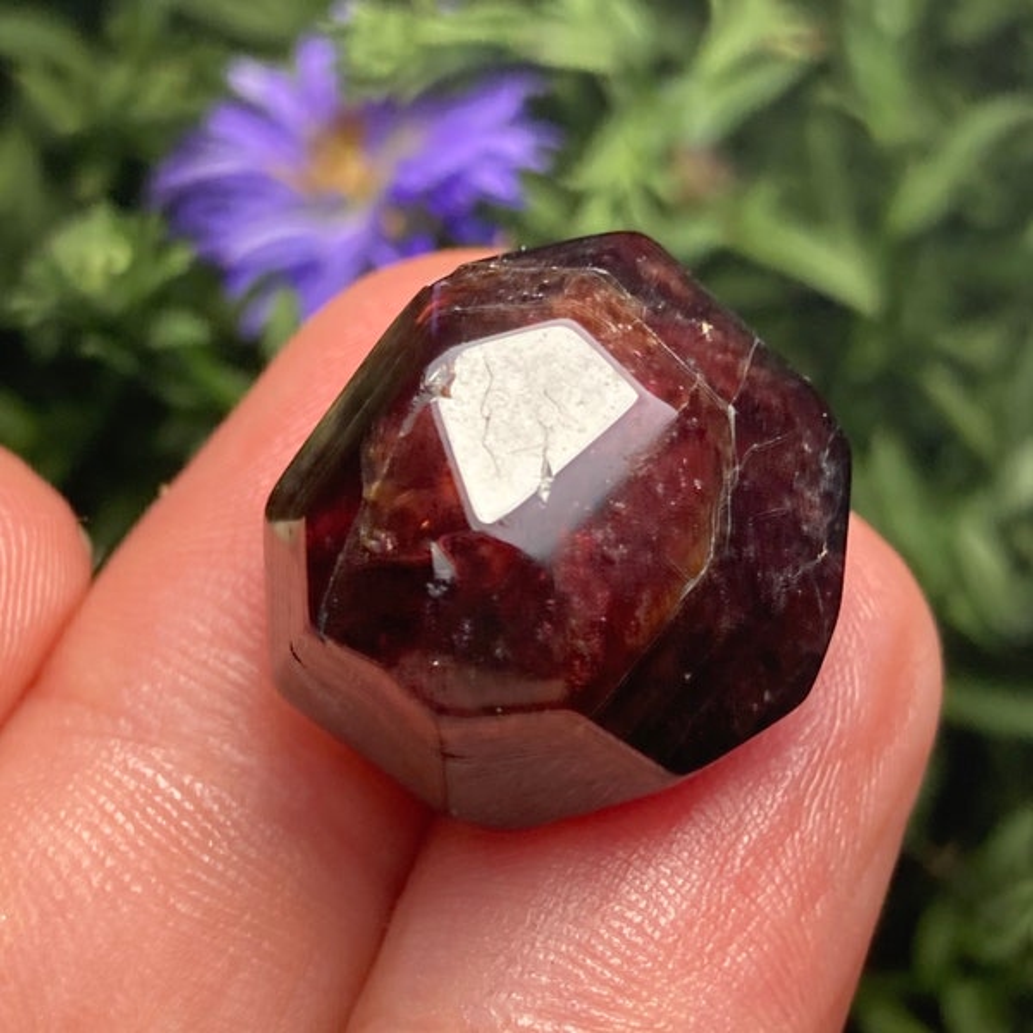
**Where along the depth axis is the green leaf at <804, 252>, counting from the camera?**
approx. 154 mm

